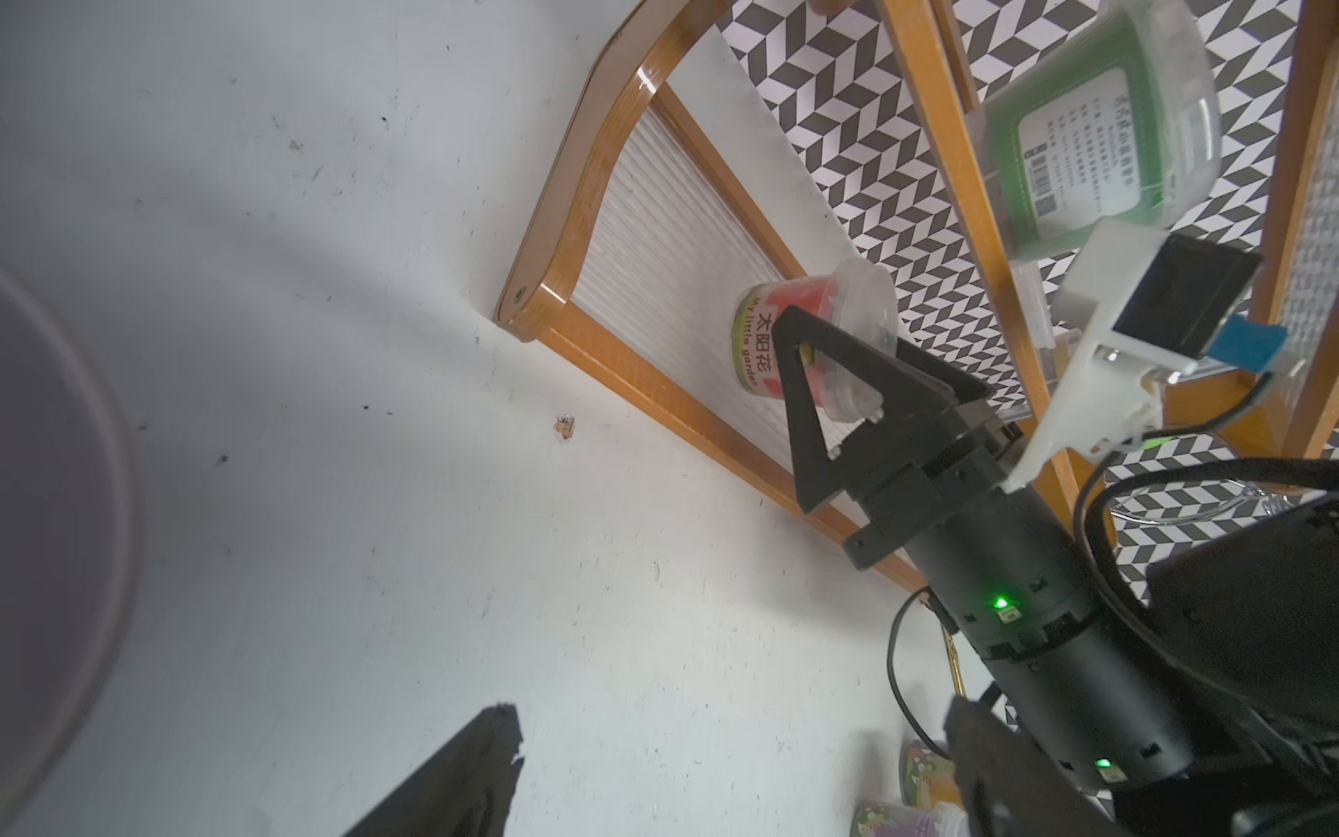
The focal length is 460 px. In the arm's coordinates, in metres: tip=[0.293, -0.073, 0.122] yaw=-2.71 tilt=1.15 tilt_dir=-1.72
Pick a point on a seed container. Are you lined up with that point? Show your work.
Seed container: at (805, 296)
Going straight down, the gripper lands at: (473, 693)
Offset right in the picture ≈ 0.082 m
Offset up in the picture ≈ 0.157 m
Picture right, in the arm's axes = (cos(yaw), sin(yaw)) = (cos(-2.71), sin(-2.71)) = (-0.908, -0.418)
Picture up, in the arm's axes = (-sin(yaw), cos(yaw)) = (0.418, -0.908)
Move = offset right * picture right + offset up * picture up = 0.082 * (-0.908, -0.418) + 0.157 * (0.418, -0.908) = (-0.009, -0.177) m
Goal = tip + move = (0.293, -0.073) + (-0.009, -0.177) = (0.284, -0.250) m
Distance to move = sqrt((-0.009)^2 + (-0.177)^2) = 0.177 m
Lined up (within 0.02 m)? 0.177 >= 0.02, so no
